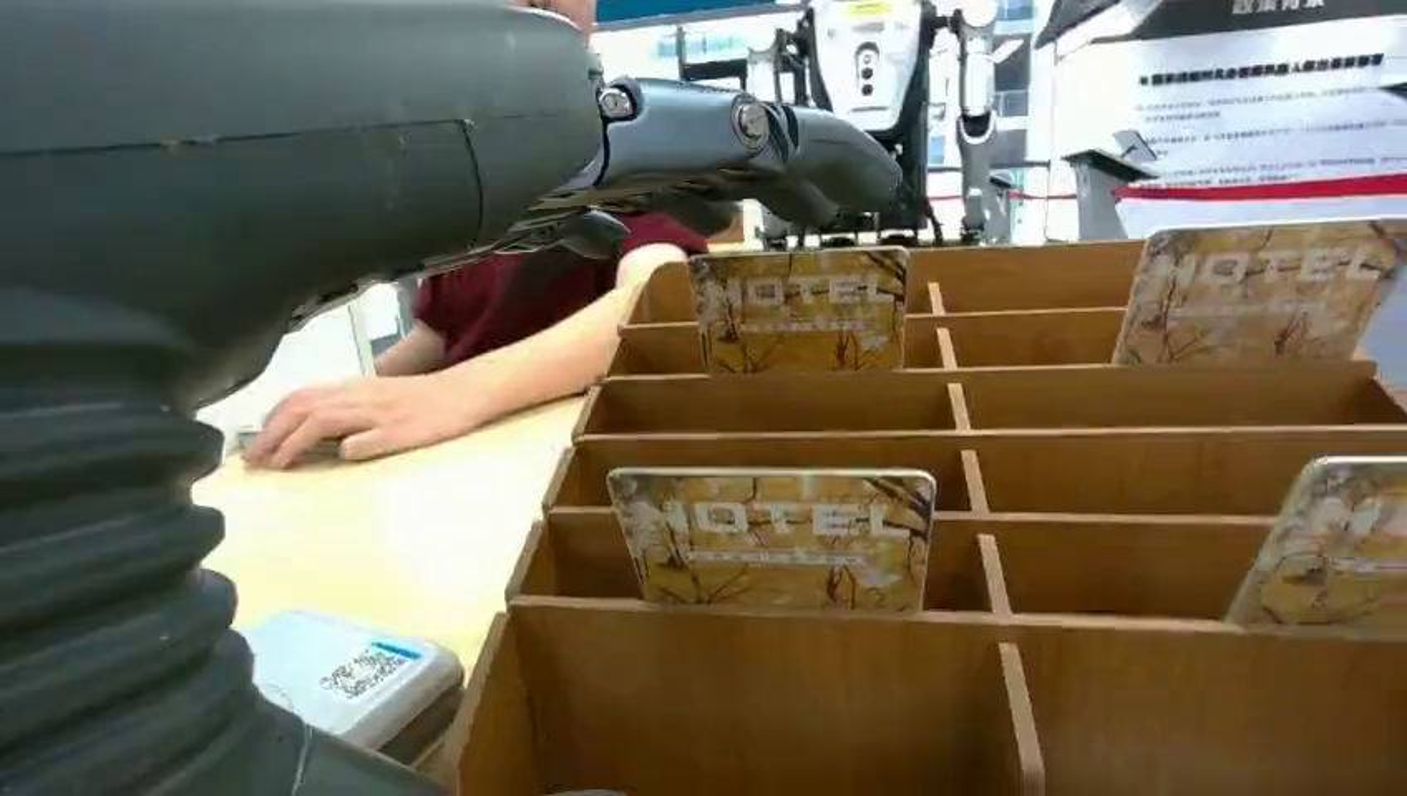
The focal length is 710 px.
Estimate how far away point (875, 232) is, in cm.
176.0
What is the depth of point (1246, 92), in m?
3.23
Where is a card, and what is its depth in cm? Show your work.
Position in the image: (798, 310)
Edges: (697, 316), (903, 307)
Size in pixels = √((903 - 697)² + (316 - 307)²) = 206 px
Real size ≈ 5.4 cm
Distance = focal length × real size / size in pixels = 710 × 5.4 / 206 = 18.6 cm
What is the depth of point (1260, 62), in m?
3.20
